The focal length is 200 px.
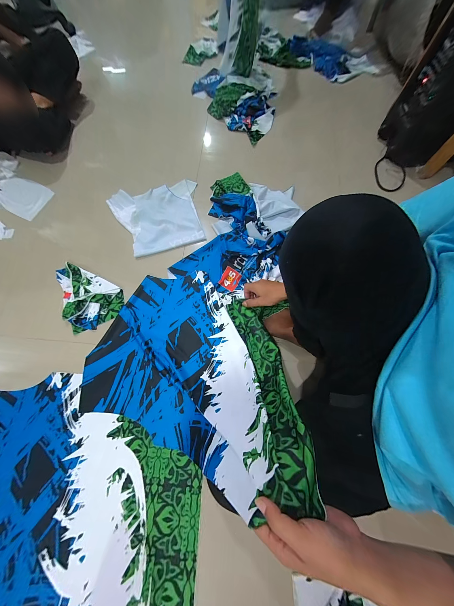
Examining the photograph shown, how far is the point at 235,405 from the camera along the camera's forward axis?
47.9cm

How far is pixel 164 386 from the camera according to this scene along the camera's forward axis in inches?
23.18

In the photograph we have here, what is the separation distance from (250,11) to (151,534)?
5.097 feet

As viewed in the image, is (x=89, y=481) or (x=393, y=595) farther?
(x=89, y=481)

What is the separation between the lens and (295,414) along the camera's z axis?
0.381 metres

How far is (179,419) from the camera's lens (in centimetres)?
56.1

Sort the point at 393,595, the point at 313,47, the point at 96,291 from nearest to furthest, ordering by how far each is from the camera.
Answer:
the point at 393,595 < the point at 96,291 < the point at 313,47

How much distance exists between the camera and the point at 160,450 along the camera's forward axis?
0.540 metres

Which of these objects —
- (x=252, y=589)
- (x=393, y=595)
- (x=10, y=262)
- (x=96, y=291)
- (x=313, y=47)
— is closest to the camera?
(x=393, y=595)

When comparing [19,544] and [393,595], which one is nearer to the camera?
[393,595]

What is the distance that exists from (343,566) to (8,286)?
3.584ft

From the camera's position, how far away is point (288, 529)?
245mm

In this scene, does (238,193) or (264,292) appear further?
(238,193)

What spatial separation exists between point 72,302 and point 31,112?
92.6 cm

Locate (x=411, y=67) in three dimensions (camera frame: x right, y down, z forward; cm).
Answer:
(79.3, -101.3, 85.5)

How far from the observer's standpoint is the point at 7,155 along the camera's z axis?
86.1 cm

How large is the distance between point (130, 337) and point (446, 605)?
0.721m

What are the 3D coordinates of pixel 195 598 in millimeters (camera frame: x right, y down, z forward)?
(-70, 644, 434)

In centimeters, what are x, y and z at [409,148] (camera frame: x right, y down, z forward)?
(70.2, -59.4, 76.3)

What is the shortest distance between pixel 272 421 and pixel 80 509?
21.63 inches

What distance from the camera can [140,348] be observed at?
2.052 ft

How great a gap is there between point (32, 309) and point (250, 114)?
121.0 cm

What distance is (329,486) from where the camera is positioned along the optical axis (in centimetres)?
36.7
